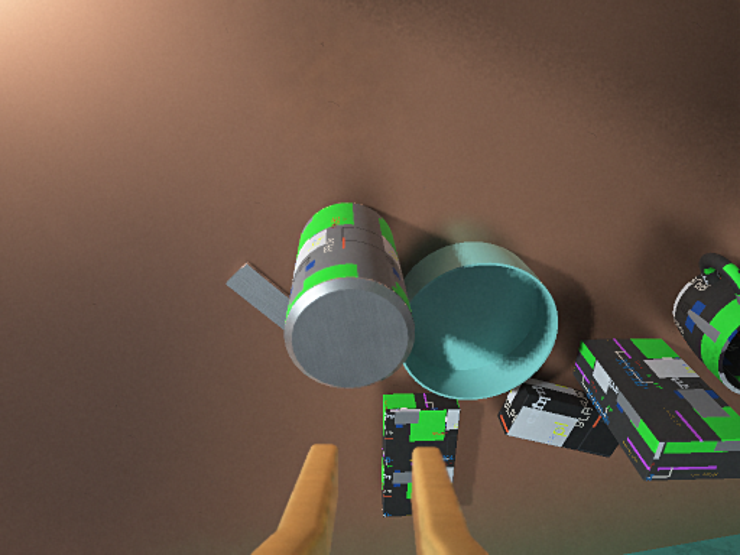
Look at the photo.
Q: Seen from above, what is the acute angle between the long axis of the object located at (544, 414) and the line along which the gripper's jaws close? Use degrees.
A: 17
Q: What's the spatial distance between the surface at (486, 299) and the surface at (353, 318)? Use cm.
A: 16.5
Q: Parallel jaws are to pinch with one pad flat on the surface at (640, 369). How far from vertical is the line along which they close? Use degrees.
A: 90
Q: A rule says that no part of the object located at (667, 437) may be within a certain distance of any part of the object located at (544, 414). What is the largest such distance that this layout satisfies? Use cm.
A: 1.4
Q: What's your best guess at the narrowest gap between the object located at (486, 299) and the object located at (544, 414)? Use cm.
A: 2.5
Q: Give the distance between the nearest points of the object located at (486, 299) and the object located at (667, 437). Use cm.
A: 4.4
